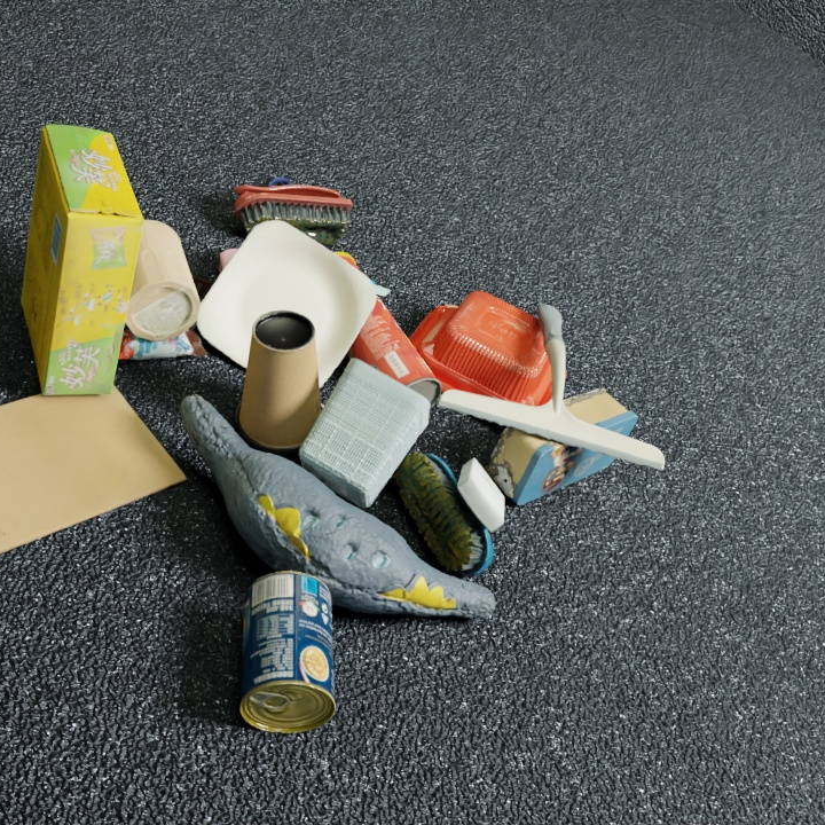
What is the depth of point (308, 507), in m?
0.913
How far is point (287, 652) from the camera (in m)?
0.827
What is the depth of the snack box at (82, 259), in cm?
100.4
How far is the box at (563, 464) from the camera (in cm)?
115.7
